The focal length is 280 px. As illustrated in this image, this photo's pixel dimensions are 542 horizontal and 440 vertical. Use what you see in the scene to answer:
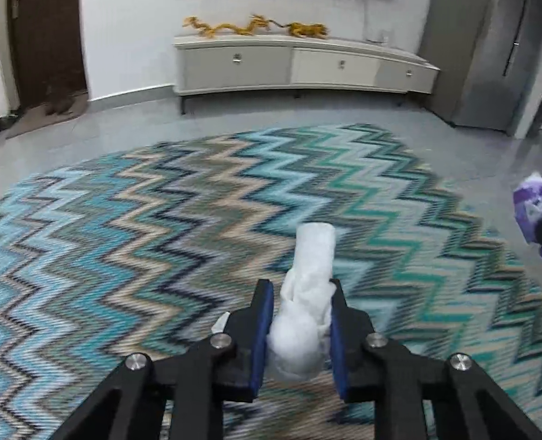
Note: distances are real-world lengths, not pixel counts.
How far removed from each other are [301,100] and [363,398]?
179.9 centimetres

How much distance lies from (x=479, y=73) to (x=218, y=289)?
85.50 inches

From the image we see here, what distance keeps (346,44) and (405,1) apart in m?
0.748

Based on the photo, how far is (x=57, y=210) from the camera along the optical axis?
9.69 inches

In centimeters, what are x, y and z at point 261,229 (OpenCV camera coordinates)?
(-0.9, 0.9, 24.6)

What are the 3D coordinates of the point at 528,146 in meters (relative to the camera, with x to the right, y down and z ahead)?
(2.533, -0.728, 1.834)

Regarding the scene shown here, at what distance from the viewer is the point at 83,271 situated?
7.90 inches

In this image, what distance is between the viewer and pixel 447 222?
0.265 meters

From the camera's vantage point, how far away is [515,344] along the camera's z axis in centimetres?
15.8

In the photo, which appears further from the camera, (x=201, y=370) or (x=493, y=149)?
(x=493, y=149)

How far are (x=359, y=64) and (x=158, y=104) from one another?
127.7cm

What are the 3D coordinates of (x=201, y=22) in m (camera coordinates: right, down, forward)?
(-0.418, -1.081, 1.246)

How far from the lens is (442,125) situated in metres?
1.694

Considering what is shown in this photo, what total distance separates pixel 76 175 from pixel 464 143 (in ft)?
6.757

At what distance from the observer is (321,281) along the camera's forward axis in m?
0.107

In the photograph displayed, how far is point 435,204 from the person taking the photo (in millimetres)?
285

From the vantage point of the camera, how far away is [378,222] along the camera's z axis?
0.260m

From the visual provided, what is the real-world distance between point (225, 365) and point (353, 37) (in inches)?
82.76

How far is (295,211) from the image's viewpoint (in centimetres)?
26.4

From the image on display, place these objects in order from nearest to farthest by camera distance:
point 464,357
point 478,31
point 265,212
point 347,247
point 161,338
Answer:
point 464,357 < point 161,338 < point 347,247 < point 265,212 < point 478,31

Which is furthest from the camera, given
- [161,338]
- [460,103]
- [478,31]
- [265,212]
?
[460,103]

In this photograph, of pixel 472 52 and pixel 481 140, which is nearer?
pixel 472 52

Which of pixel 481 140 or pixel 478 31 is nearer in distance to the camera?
pixel 478 31
